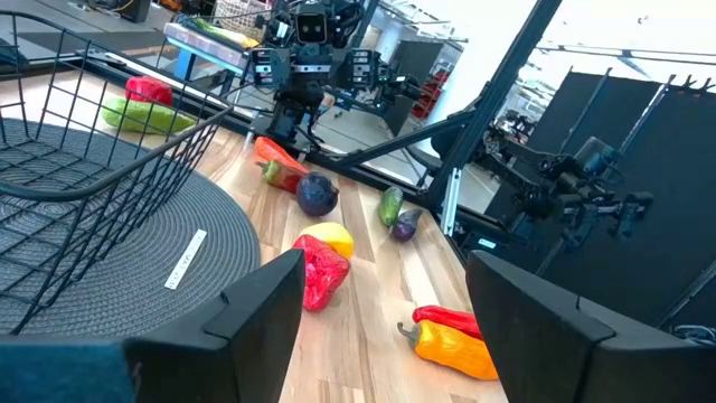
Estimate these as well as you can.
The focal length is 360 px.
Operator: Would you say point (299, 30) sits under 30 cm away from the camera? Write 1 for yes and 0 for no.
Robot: 0
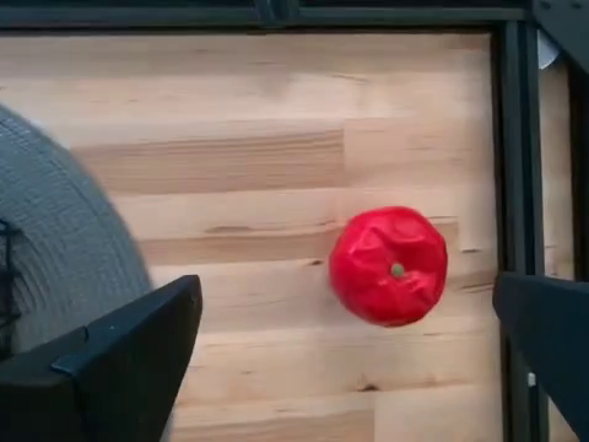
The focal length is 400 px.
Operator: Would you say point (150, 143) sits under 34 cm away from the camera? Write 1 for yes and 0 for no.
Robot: 1
